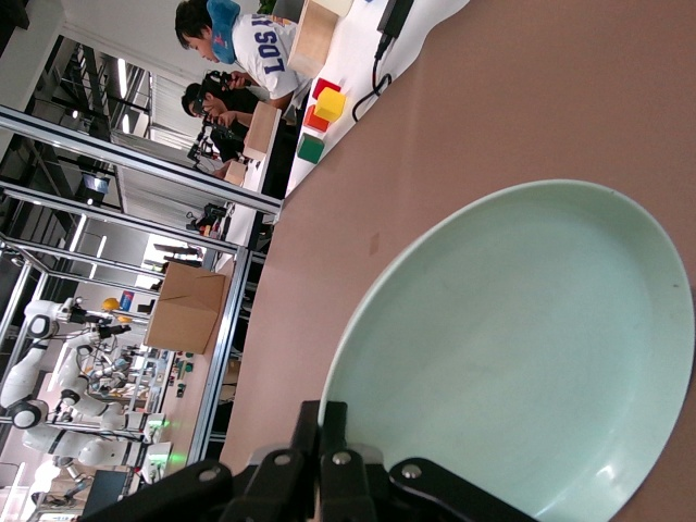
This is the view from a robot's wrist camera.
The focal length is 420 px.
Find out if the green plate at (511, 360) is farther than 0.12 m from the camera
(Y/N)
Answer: Y.
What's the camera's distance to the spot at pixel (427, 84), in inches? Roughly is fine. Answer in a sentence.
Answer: In camera coordinates, the spot at pixel (427, 84) has a depth of 21 in.
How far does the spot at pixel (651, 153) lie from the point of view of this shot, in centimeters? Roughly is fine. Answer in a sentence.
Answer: The camera is separated from the spot at pixel (651, 153) by 24 cm.
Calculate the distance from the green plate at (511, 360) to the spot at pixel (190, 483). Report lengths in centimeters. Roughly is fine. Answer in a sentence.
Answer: The straight-line distance between the green plate at (511, 360) and the spot at pixel (190, 483) is 13 cm.
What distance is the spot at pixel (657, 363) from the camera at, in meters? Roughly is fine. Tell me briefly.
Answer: The spot at pixel (657, 363) sits 0.18 m from the camera.
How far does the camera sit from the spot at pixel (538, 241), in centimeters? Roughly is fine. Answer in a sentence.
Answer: Relative to the camera, the spot at pixel (538, 241) sits at a depth of 16 cm.
